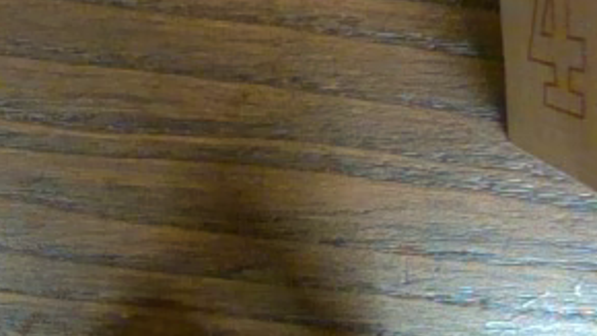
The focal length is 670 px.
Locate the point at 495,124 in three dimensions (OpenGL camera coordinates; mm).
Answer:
(24, 5, -87)

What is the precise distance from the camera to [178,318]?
89mm

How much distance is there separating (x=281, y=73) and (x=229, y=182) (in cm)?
1.5

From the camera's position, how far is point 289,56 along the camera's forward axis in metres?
0.082

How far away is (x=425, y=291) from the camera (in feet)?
0.302

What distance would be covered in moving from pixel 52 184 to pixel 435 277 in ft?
0.171

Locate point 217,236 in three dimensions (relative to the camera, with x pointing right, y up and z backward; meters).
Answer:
(-0.011, -0.009, -0.087)

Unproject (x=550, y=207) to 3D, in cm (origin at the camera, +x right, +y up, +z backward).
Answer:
(3.2, -0.5, -9.1)

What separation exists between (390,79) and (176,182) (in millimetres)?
29

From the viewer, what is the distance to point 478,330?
0.308ft

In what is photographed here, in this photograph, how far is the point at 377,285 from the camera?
9.1cm

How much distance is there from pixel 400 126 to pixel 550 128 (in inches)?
0.73

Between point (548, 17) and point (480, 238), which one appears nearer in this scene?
point (548, 17)

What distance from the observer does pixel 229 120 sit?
0.083 meters

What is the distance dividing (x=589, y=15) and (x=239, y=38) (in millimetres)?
37

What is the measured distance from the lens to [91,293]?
0.088 metres

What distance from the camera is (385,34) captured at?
8.3 cm

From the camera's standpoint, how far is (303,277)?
8.9cm
